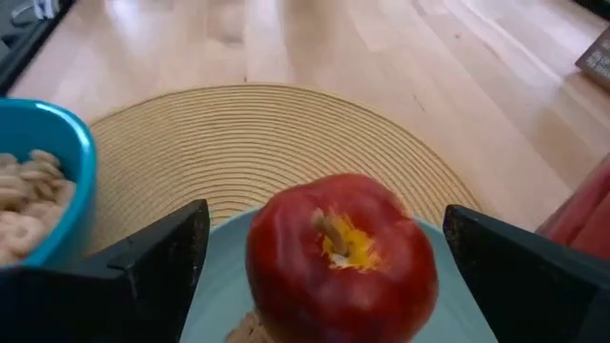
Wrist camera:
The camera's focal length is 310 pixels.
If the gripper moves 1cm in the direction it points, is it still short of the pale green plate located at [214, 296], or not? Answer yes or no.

yes

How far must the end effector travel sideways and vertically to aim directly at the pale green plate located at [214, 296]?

5.4cm left, 5.7cm down

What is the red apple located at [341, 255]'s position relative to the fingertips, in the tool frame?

0.2cm right, 0.4cm down, 1.4cm back

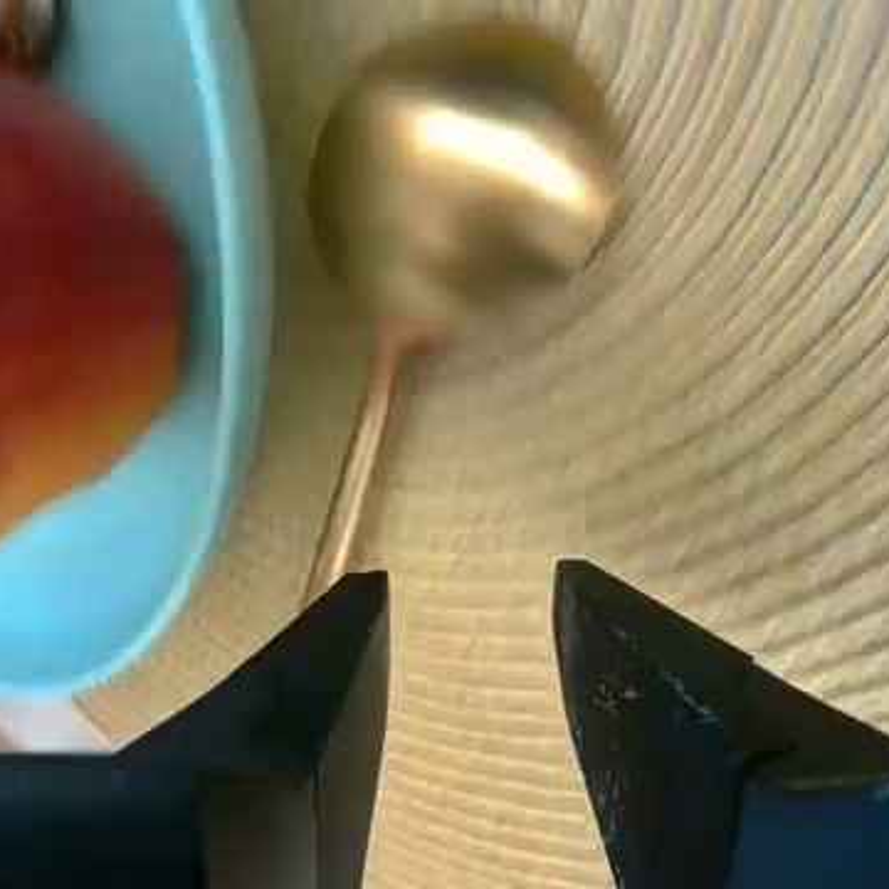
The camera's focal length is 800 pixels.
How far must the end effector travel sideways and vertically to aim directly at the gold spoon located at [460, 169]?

0.1cm left, 5.5cm up

